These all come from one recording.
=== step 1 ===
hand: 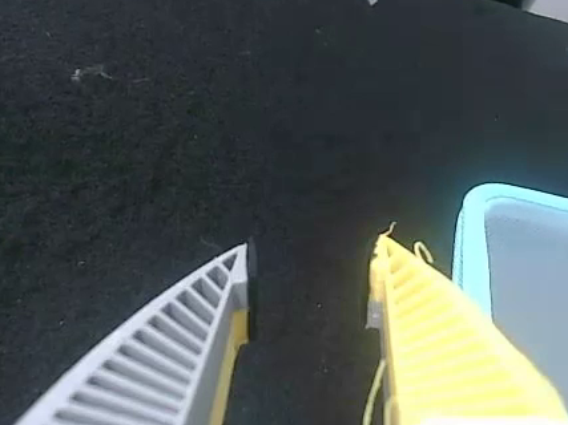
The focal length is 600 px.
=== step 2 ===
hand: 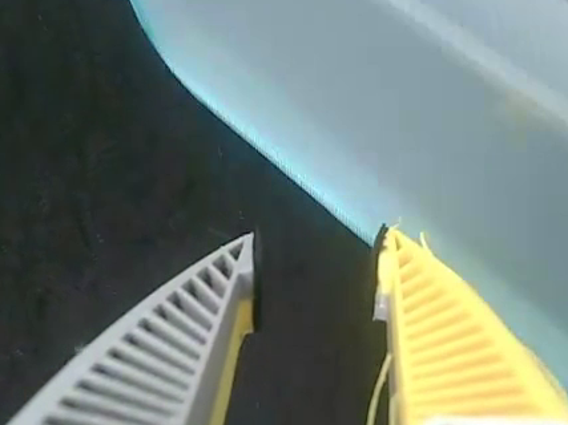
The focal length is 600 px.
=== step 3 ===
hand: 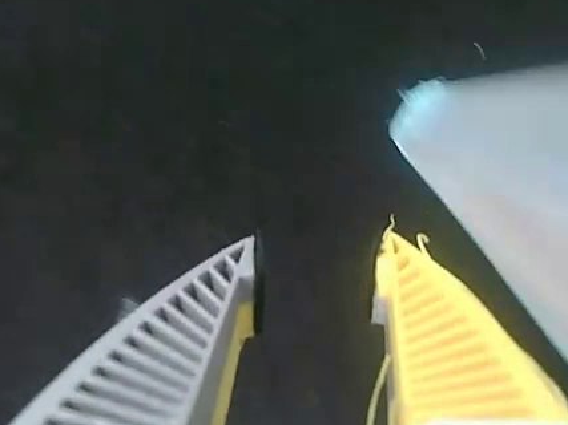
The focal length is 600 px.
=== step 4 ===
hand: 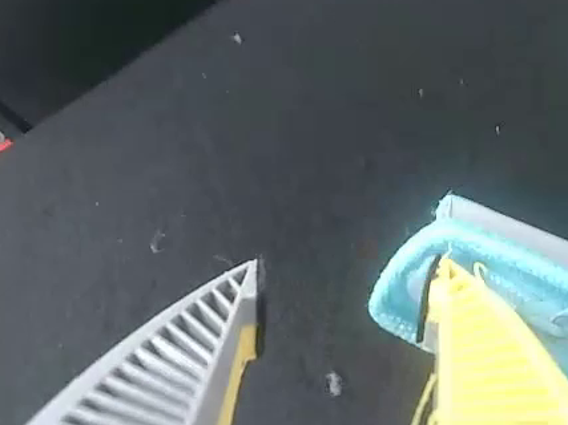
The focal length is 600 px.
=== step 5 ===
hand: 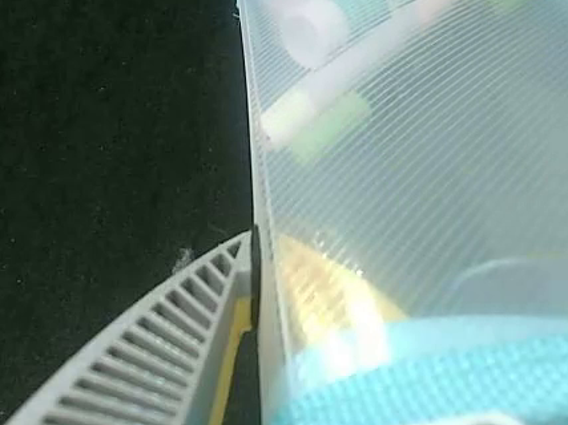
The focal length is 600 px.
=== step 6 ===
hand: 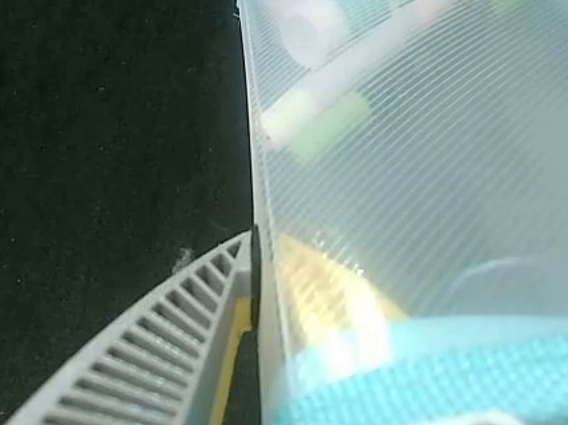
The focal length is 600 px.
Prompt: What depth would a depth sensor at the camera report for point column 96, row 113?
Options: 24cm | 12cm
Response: 24cm

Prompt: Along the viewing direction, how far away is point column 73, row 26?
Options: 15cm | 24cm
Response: 24cm

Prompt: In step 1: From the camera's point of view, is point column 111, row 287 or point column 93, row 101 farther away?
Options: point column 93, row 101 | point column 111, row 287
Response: point column 93, row 101

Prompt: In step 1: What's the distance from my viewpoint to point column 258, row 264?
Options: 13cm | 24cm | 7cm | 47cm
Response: 24cm

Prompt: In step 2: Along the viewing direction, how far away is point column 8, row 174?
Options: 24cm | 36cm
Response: 24cm

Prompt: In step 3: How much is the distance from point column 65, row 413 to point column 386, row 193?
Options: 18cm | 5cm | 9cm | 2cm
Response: 18cm

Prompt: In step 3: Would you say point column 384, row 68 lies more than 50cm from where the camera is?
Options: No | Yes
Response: No

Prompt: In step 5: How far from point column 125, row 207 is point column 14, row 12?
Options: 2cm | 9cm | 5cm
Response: 9cm

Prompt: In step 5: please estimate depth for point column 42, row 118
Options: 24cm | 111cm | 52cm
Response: 24cm

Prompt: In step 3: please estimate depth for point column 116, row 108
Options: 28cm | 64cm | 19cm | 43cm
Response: 28cm

